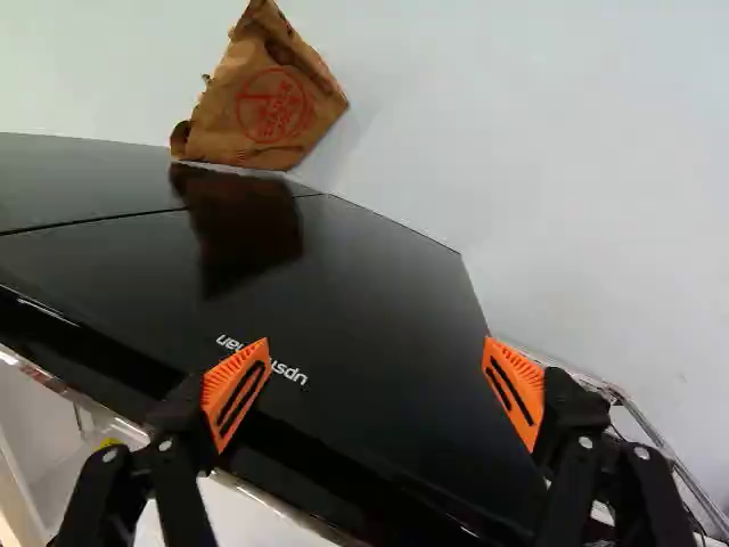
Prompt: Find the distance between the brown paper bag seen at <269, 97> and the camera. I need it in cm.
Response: Around 62.9cm

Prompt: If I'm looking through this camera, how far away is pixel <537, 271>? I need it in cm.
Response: Around 85.5cm

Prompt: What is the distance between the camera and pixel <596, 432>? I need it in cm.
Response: Around 11.2cm

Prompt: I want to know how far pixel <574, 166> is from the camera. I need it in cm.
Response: Around 74.6cm

